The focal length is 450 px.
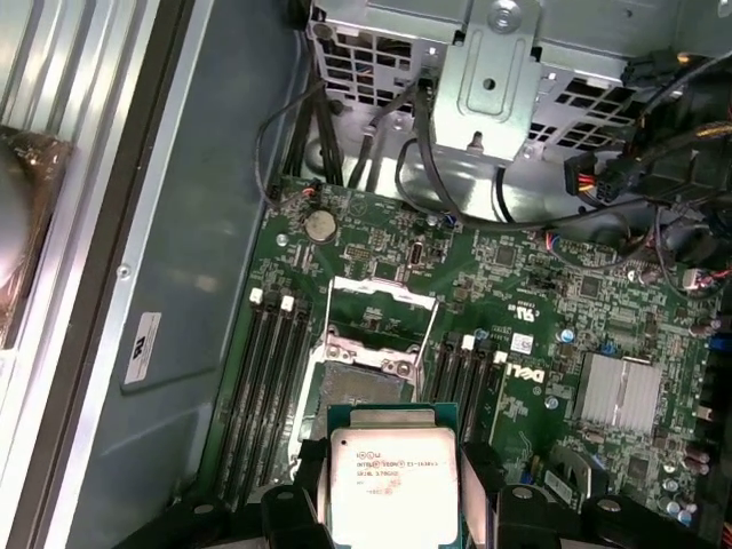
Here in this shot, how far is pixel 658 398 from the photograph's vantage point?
28.7 centimetres

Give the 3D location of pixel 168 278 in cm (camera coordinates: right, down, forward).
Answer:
(-8.8, -0.1, 20.0)

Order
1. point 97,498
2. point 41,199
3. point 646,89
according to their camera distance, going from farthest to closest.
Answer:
point 41,199
point 646,89
point 97,498

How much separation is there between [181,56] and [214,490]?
25.4 cm

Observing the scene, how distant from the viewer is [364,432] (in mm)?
149

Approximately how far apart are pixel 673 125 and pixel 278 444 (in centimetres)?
28.8

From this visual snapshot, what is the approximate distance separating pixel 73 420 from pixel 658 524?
16.8 cm

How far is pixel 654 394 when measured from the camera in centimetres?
27.6

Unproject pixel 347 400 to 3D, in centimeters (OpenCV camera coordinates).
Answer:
(-1.2, 7.7, 29.1)

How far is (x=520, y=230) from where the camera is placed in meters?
0.293

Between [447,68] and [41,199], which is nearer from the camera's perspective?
[447,68]

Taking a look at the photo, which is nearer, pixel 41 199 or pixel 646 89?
pixel 646 89

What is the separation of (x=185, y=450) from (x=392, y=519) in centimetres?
18.0

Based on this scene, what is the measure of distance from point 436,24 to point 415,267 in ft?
0.461

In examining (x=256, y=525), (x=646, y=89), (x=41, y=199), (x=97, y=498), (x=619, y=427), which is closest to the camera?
(x=256, y=525)

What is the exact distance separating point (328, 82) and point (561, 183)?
174 millimetres

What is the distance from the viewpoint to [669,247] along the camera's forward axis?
0.294 metres

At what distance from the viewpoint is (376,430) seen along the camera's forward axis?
149 millimetres

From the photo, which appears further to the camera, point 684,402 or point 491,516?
point 684,402

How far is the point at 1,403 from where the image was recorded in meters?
0.328

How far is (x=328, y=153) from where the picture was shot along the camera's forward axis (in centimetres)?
31.8

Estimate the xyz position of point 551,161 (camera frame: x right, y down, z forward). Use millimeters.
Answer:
(132, -84, 319)

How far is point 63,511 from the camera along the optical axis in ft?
0.481
